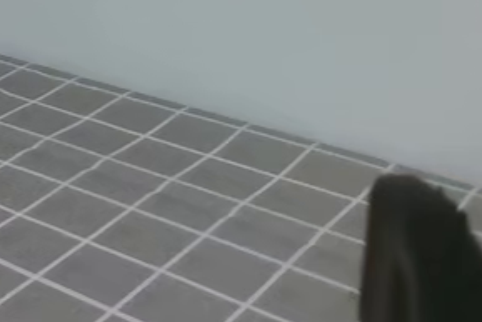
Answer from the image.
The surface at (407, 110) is 3 cm above the work surface.
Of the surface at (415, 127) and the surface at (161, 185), the surface at (415, 127) is higher.
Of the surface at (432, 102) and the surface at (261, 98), the surface at (261, 98) is lower.
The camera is 28 cm above the work surface.
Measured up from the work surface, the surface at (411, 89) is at 4 cm.
